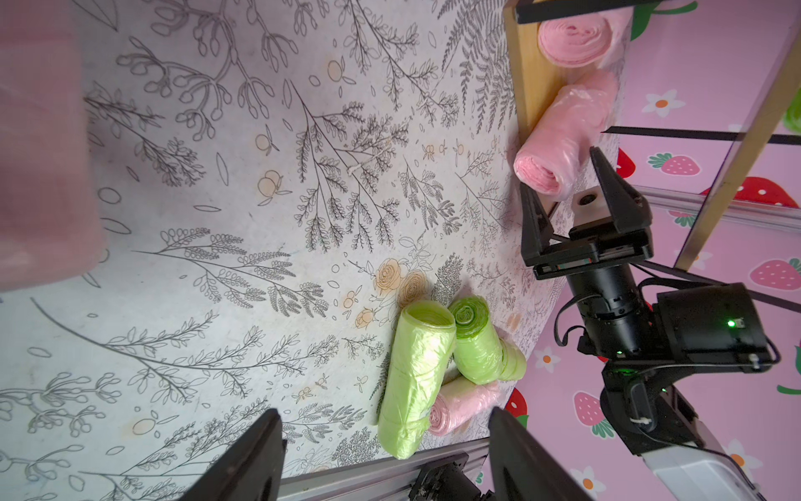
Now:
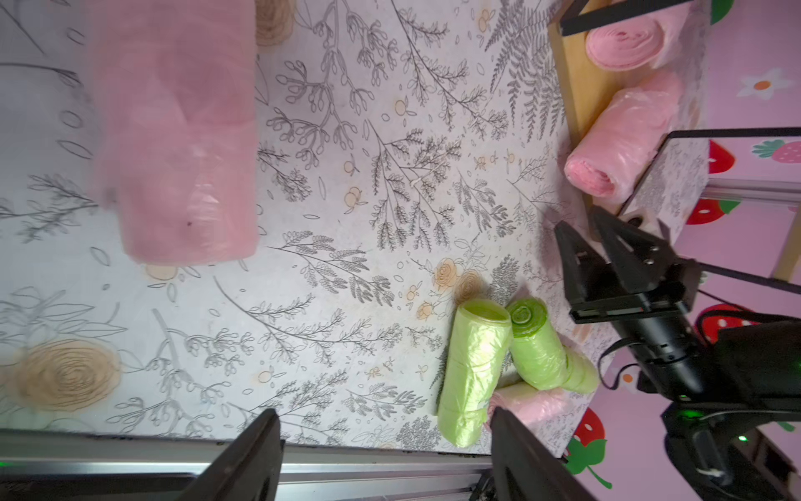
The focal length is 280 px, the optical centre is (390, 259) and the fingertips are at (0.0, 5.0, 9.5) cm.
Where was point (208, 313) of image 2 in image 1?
[27, 355]
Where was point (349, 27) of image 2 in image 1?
out of view
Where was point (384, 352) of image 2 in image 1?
[316, 370]
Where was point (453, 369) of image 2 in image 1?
[395, 378]
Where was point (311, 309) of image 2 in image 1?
[212, 330]
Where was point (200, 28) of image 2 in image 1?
out of view
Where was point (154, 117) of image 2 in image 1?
out of view
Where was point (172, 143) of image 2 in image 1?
out of view
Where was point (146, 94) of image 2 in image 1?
out of view
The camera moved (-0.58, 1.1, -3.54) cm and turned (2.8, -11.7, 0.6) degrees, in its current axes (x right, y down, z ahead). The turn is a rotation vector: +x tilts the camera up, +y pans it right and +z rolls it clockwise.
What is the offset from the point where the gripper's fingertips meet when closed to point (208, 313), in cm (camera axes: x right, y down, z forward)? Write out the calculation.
Match in image 1: (27, 355)
Lens distortion: small
With the camera's turn undone = (27, 355) rotated by (-2.8, 11.7, -0.6) degrees = (146, 353)
Disparity in x = 146 - 208 = -62 px
Pixels from centre = 146 - 390 = -244 px
Depth = (focal length * move right - pixels from centre * move ahead) / disparity = (280 * (-0.58) - (-244) * (-3.54)) / (-62) = (-162.4 - 863.76) / (-62) = -1026.16 / (-62) = 16.6 cm
Right of the camera: about -10.8 cm
Down from the camera: about 3.0 cm
From the fingertips = (right, down, depth) - fingertips = (-10.8, 3.0, 16.6) - (0.0, 5.0, 9.5) = (-10.8, -2.0, 7.1) cm
Is that point where the fingertips would close? no
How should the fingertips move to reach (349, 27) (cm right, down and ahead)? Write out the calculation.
Match in image 1: out of view, so can't triangulate
Depth by eye: about 16.1 cm
Right of the camera: about -2.3 cm
Down from the camera: about -12.5 cm
From the fingertips = (right, down, depth) - fingertips = (-2.3, -12.5, 16.1) - (0.0, 5.0, 9.5) = (-2.3, -17.5, 6.6) cm
Is that point where the fingertips would close? no
